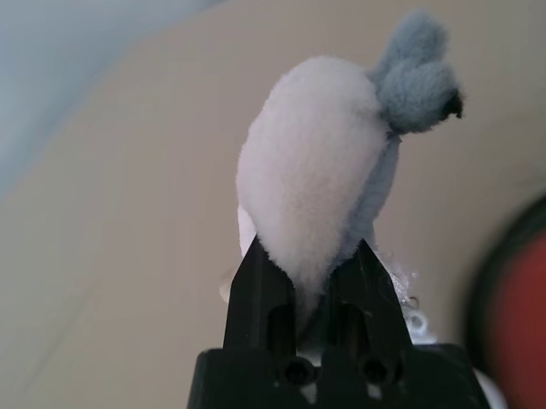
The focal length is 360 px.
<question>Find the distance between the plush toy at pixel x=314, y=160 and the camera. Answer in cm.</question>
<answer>9.8 cm</answer>
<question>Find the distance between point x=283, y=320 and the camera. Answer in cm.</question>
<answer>8.6 cm</answer>
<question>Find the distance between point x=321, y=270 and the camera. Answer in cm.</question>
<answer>9.6 cm</answer>
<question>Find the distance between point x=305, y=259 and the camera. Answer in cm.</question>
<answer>9.6 cm</answer>
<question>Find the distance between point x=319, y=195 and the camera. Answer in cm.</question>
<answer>9.7 cm</answer>
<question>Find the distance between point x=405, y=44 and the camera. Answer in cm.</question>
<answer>9.7 cm</answer>
